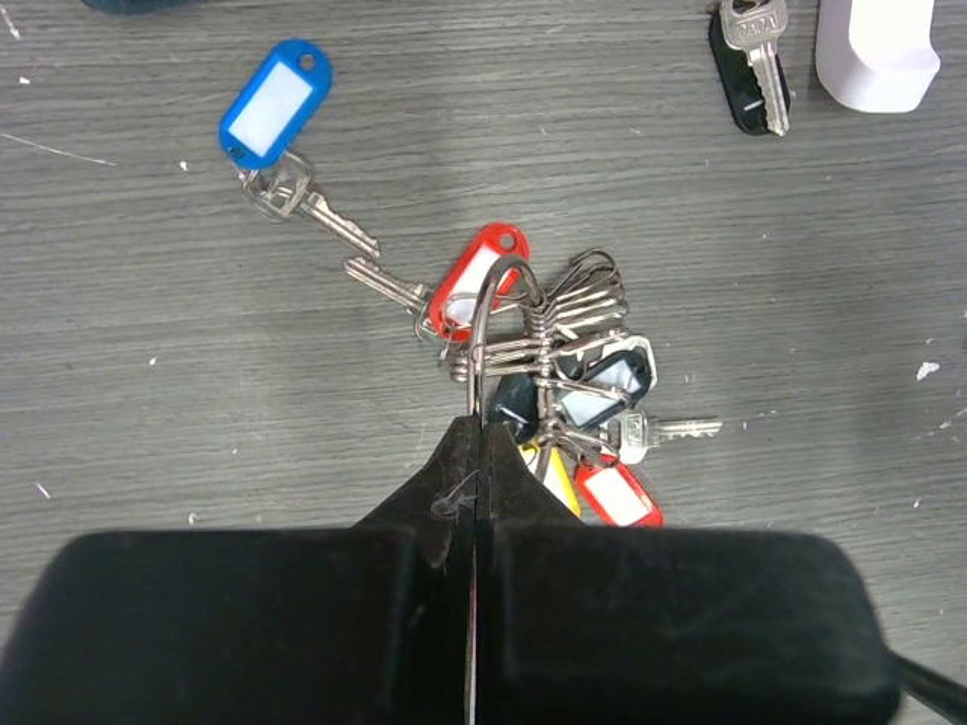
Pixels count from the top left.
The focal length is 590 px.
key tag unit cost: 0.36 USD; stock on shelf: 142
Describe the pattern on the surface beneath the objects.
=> Grey wood grain
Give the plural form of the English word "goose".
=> Geese
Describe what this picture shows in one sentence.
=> A dark gripper holds a bent metal hook over a grey wood-grain surface, with metal rings and silver keys with coloured tags scattered around it.
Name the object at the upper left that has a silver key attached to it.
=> A blue key tag
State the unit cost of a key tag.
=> The unit cost of a key tag is 0.36 USD.
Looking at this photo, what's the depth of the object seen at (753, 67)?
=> roughly 213 mm
